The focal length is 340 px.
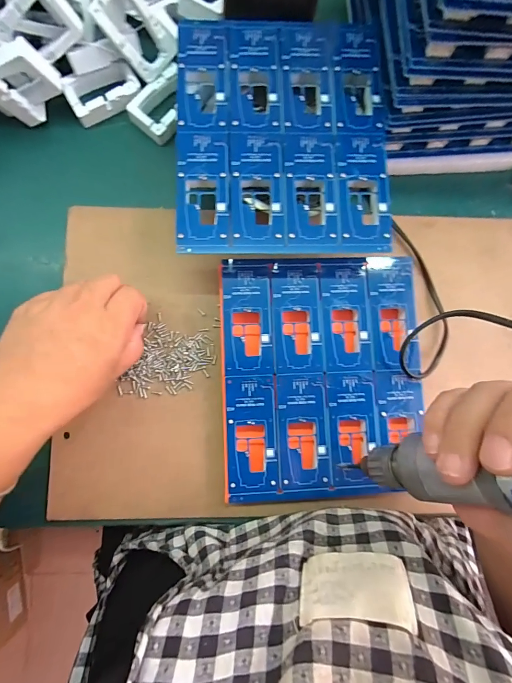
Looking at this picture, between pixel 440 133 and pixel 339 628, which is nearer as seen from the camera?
pixel 339 628

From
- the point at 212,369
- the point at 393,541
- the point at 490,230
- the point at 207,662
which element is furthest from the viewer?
the point at 490,230

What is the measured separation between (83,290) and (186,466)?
16.0 centimetres

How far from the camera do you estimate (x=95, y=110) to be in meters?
0.304

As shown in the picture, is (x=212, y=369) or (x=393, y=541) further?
(x=212, y=369)

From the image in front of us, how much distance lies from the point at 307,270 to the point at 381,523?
0.194 metres

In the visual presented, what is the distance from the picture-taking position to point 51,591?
37.96 inches

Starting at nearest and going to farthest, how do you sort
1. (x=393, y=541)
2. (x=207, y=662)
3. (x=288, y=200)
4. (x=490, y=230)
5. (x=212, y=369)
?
(x=207, y=662)
(x=393, y=541)
(x=288, y=200)
(x=212, y=369)
(x=490, y=230)

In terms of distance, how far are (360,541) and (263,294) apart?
0.188 metres

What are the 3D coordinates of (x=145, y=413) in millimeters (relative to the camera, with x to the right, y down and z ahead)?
(-92, 60, 286)

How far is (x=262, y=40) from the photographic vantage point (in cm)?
27.1

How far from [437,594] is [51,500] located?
0.908 feet

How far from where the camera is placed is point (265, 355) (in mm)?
276

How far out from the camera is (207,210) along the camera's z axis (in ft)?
0.835

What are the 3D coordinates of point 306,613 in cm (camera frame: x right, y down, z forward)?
(2.6, 13.8, 17.4)

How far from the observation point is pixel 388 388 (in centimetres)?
28.1

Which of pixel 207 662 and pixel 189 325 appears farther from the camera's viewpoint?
pixel 189 325

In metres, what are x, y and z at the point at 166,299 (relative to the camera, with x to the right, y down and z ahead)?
(-0.078, -0.037, 0.298)

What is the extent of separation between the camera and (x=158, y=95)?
0.305m

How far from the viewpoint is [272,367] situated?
0.900ft

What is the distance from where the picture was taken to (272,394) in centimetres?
27.3

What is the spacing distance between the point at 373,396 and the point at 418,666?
0.534 ft

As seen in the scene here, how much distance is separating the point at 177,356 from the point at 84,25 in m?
0.284
